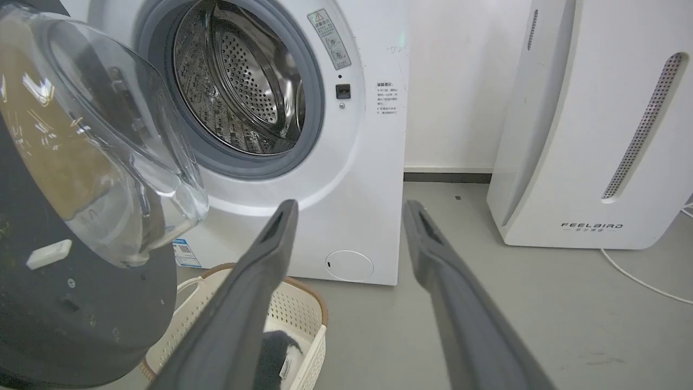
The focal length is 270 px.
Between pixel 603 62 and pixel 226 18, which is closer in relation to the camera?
pixel 603 62

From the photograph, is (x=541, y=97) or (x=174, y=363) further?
(x=541, y=97)

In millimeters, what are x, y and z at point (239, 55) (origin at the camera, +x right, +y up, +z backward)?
(-310, 397, -769)

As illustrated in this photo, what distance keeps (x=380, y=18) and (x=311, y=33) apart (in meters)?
0.102

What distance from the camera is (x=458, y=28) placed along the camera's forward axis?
30.07 inches

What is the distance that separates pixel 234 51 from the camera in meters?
0.764

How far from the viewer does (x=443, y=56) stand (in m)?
0.810

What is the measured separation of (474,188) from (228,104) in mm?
900

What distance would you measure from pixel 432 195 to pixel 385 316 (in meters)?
0.521

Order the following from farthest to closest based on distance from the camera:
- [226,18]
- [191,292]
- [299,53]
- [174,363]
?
[226,18], [191,292], [299,53], [174,363]

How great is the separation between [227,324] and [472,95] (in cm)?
97.0

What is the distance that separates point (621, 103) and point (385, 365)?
678mm

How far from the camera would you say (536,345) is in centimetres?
53.2

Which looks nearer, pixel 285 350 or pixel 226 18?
pixel 285 350

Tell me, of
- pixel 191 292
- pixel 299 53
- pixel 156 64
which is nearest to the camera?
pixel 299 53

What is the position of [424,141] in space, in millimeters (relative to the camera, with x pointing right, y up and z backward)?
(287, 183, -967)

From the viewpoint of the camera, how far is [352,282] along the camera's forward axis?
66.7 centimetres

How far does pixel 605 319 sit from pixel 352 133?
0.687m

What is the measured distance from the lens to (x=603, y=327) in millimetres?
544

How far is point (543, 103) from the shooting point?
1.788ft

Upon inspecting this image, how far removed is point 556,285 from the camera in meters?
0.641

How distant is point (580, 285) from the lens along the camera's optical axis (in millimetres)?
632

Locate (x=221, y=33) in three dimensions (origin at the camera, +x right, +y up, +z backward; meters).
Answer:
(-0.347, 0.444, -0.737)
